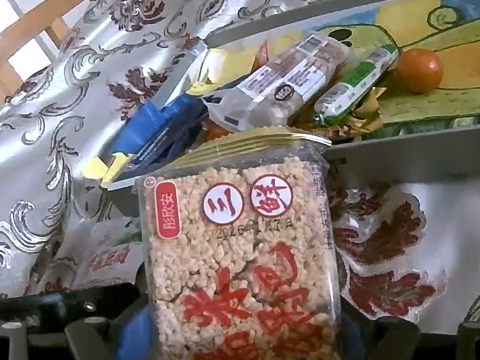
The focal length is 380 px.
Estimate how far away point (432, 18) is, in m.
0.30
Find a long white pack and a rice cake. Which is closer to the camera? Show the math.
Long white pack: at (288, 80), depth ≈ 23.8 cm
Rice cake: at (242, 286), depth ≈ 12.3 cm
Comparison: 12.3 < 23.8
Answer: rice cake
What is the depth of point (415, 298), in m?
0.17
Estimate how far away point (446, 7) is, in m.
0.30
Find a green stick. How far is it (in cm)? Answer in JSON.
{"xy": [355, 85], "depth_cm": 22.2}
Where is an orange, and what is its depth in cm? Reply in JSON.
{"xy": [420, 70], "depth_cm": 22.9}
